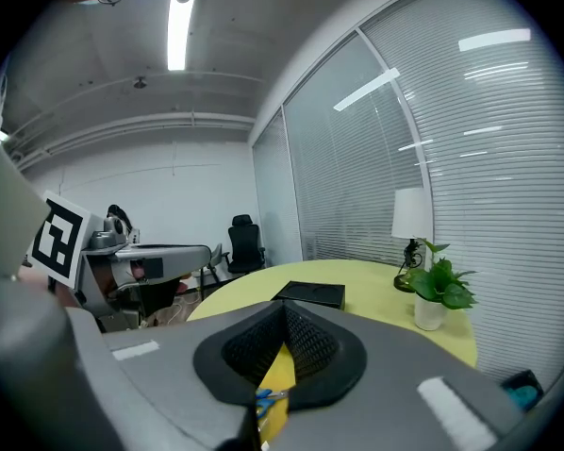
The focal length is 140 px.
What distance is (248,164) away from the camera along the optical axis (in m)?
2.519

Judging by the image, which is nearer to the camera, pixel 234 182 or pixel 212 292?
pixel 212 292

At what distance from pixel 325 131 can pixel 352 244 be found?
35.00 inches

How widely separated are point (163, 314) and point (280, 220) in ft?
6.789

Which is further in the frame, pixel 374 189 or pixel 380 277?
pixel 374 189

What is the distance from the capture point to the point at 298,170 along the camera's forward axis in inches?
53.02

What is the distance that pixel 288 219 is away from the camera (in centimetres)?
162.5

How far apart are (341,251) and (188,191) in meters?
2.407

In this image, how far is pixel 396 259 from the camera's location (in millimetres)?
665

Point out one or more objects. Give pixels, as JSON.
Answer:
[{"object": "scissors", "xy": [266, 397]}]

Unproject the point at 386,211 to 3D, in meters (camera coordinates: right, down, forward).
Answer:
(0.592, -0.079, 0.700)

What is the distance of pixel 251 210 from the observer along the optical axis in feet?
8.351

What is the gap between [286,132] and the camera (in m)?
1.408

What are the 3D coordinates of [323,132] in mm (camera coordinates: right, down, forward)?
(326, -747, 1003)

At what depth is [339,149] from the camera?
2.993ft

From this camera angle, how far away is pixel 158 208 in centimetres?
188.6

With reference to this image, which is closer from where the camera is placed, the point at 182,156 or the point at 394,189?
the point at 394,189

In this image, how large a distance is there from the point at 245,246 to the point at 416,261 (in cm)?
225.3
